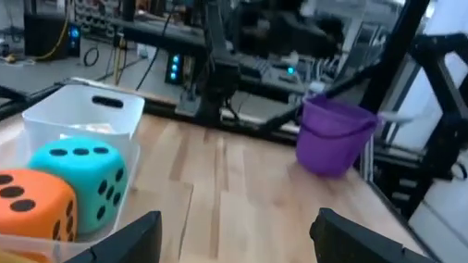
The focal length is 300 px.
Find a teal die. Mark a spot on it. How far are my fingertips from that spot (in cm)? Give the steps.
Where the fingertips would meet: pixel (238, 222), depth ≈ 11.0 cm
Teal die: pixel (81, 160), depth ≈ 30.6 cm
Forward = object depth - fingertip depth = 30.6 - 11.0 = 19.6 cm
Right of the fingertips ≈ -14.2 cm
Down from the fingertips ≈ -2.8 cm
Straight-line distance = √(forward² + right² + down²) = √(19.6² + (-14.2)² + (-2.8)²) = 24.4 cm
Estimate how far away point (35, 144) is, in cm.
38.9
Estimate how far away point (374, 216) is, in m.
0.52
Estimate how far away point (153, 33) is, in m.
1.11
